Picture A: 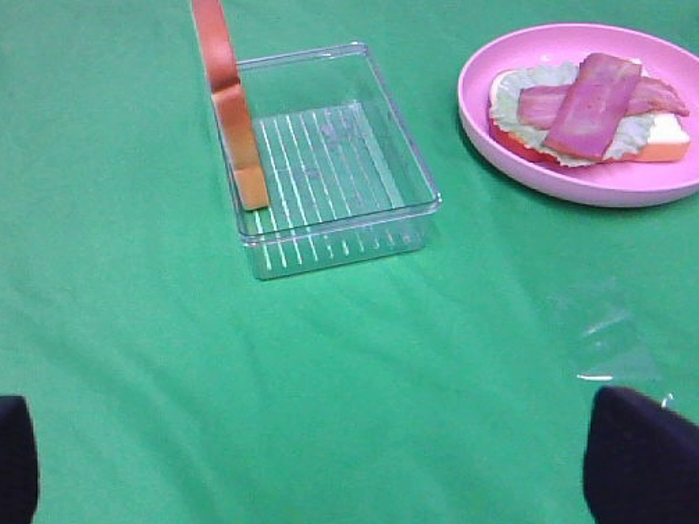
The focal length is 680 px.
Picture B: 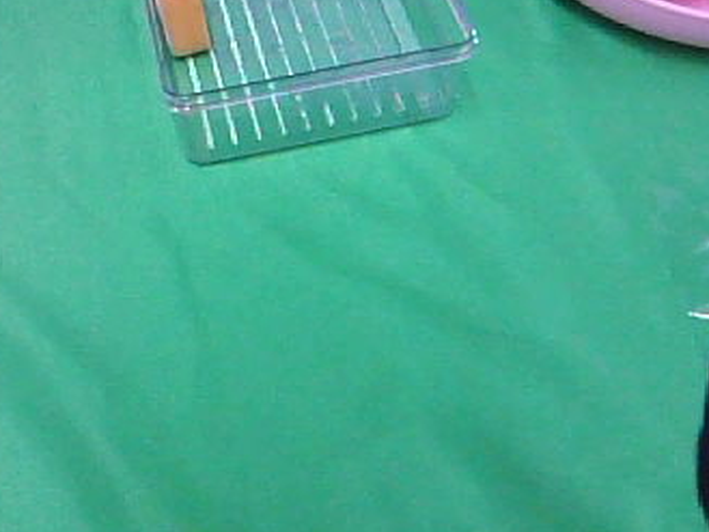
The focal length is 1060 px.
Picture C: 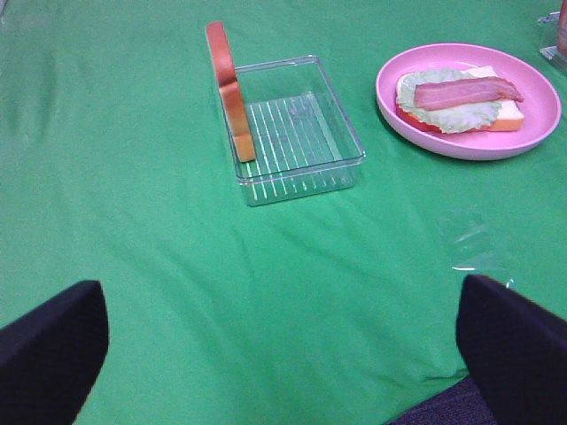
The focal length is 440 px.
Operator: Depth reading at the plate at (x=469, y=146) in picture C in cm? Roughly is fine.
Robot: 47
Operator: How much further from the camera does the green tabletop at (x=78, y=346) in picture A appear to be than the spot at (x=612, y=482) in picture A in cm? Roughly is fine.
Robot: 31
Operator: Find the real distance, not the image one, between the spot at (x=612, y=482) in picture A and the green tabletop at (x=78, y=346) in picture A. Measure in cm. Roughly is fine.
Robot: 37
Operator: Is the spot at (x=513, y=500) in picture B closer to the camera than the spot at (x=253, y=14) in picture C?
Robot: Yep
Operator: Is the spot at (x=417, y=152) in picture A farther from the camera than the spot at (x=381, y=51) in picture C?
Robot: Nope
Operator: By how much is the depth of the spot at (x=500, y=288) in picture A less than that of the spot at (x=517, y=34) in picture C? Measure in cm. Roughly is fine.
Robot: 20
